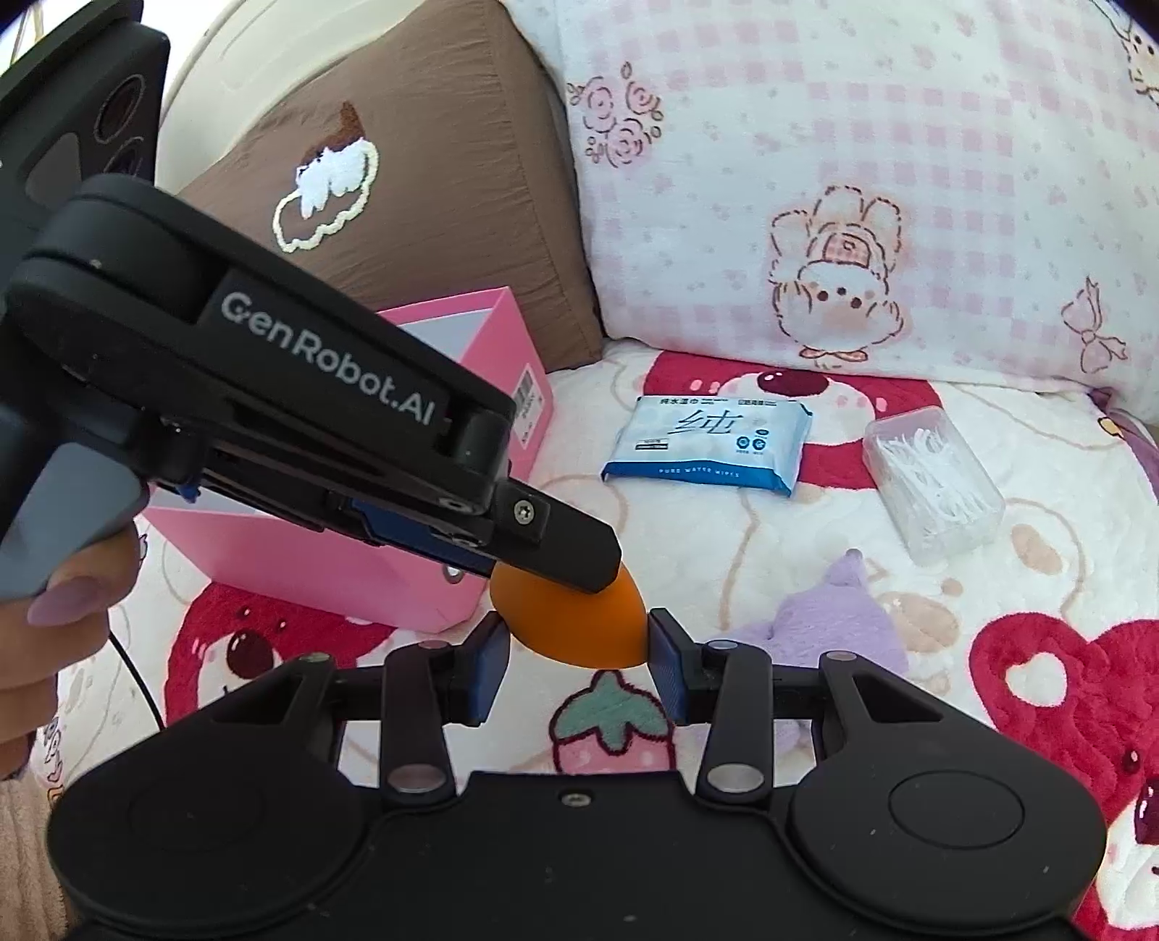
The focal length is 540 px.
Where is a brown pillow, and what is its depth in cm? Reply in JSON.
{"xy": [412, 174], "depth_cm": 35.2}
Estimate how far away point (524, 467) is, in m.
0.37
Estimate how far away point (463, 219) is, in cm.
36.9
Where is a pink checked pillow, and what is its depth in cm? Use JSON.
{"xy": [915, 187], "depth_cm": 25.4}
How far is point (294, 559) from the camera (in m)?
0.28
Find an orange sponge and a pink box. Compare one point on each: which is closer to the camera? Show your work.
Orange sponge: pixel (597, 632), depth ≈ 13.9 cm
Pink box: pixel (251, 550), depth ≈ 29.7 cm
Comparison: 13.9 < 29.7
Closer: orange sponge
